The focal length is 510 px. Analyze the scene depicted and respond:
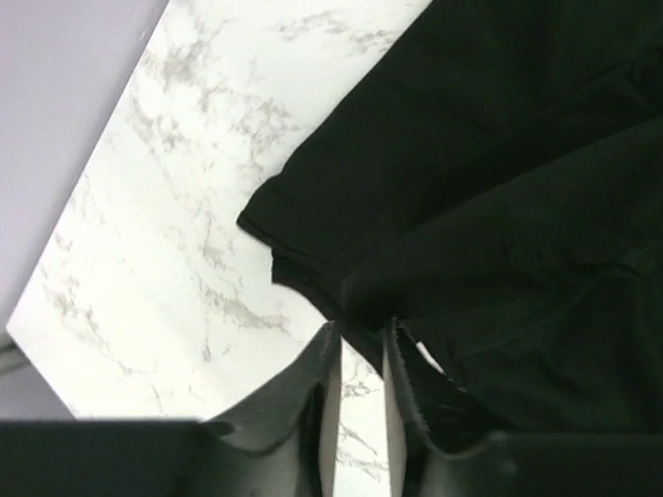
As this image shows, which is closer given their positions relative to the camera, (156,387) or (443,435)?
(443,435)

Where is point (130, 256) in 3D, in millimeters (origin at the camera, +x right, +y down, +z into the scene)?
(-146, 6, 377)

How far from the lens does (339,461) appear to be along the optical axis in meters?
0.329

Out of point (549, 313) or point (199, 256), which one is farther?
point (199, 256)

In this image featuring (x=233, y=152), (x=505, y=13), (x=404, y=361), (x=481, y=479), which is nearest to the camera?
(x=481, y=479)

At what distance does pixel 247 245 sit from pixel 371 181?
9.9cm

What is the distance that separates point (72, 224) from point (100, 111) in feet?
0.319

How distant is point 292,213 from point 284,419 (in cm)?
21.4

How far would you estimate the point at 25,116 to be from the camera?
1.021 ft

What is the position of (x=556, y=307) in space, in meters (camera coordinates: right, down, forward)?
(0.106, 0.028, 0.229)

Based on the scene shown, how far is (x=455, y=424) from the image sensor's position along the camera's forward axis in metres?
0.075

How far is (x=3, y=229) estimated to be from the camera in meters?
0.379

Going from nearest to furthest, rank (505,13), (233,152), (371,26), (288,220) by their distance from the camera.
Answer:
(505,13) < (371,26) < (288,220) < (233,152)

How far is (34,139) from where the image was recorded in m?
0.330

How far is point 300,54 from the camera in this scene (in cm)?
27.7

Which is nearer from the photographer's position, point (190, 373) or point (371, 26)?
point (371, 26)

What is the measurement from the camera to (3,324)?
1.569 ft

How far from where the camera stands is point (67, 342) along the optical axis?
1.437 ft

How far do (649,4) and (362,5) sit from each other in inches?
5.06

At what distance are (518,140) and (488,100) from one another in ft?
0.077

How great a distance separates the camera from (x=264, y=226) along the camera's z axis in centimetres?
29.6

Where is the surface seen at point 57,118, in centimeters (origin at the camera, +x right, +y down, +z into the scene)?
(-17.2, -8.1, 33.1)

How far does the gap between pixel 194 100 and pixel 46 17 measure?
0.270 ft
